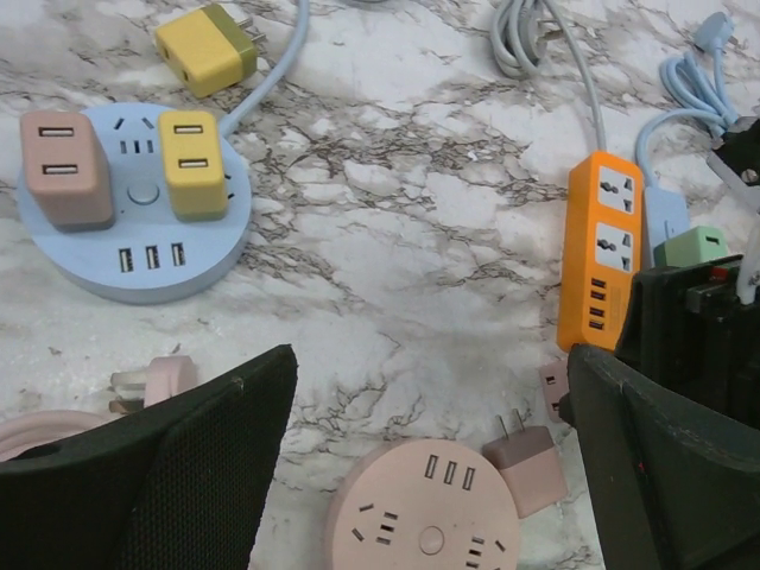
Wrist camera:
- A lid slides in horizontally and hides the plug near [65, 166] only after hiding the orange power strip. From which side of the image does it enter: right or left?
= right
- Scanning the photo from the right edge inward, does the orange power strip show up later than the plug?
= no
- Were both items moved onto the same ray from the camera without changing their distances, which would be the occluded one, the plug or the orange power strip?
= the orange power strip
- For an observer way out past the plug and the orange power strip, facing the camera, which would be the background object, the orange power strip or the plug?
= the plug
